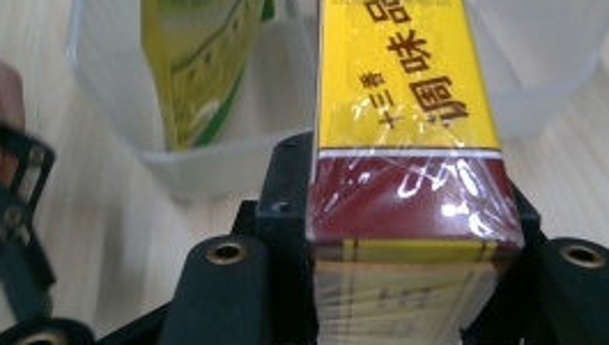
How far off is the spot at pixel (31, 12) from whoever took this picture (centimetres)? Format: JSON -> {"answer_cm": 34.4}
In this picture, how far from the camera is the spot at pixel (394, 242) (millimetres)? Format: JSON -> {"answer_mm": 62}
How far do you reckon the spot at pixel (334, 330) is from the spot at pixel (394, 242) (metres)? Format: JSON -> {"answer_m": 0.026}
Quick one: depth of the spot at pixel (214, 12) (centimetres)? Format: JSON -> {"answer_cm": 18.7}
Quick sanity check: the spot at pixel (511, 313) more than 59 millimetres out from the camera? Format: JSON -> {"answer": true}
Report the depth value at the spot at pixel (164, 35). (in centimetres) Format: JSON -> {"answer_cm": 16.3}
